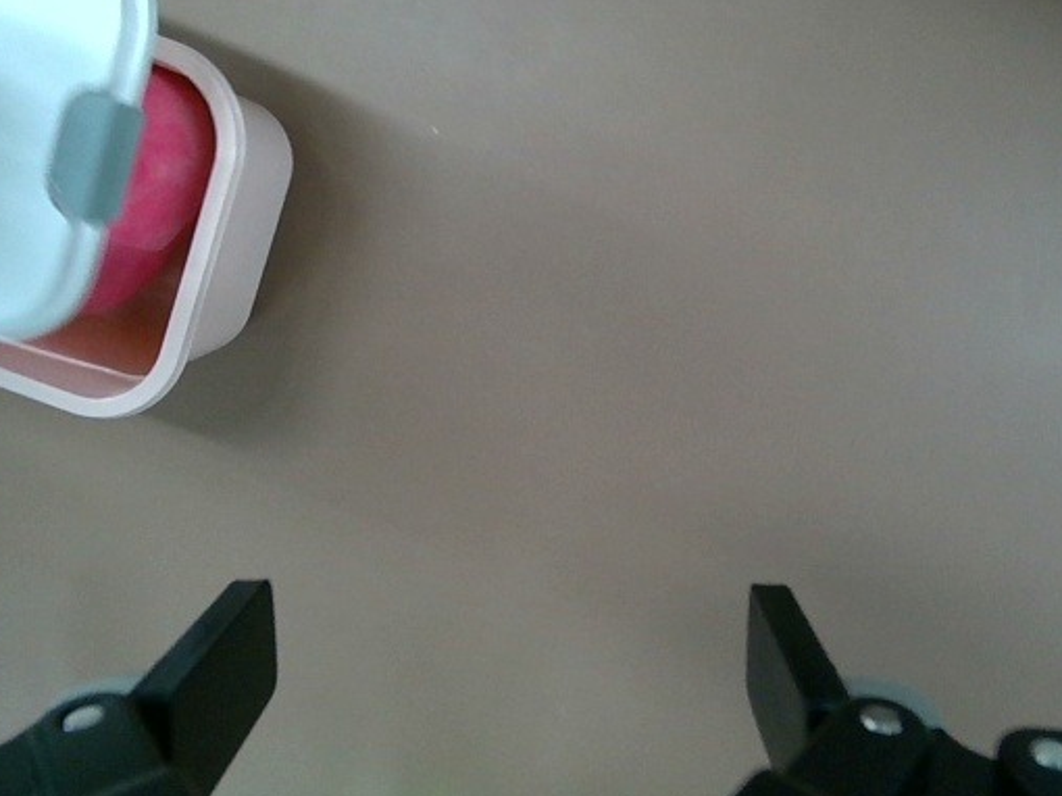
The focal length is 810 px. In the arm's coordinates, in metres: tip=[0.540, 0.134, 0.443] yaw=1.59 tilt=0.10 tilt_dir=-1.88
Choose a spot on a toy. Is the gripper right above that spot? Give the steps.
Toy: at (150, 194)
Spot straight below the gripper: (611, 346)
Error right in the picture ≈ -0.250 m
Error up in the picture ≈ 0.103 m
Picture right, in the arm's axes = (cos(yaw), sin(yaw)) = (cos(1.59), sin(1.59)) = (-0.019, 1.000)
Picture up, in the arm's axes = (-sin(yaw), cos(yaw)) = (-1.000, -0.019)
Move = error right × picture right + error up × picture up = -0.250 × (-0.019, 1.000) + 0.103 × (-1.000, -0.019) = (-0.098, -0.252) m
Goal = tip + move = (0.540, 0.134) + (-0.098, -0.252) = (0.442, -0.118) m
Distance to move = √((-0.098)² + (-0.252)²) = 0.270 m
Lined up (within 0.02 m)? 0.270 ≥ 0.02, so no
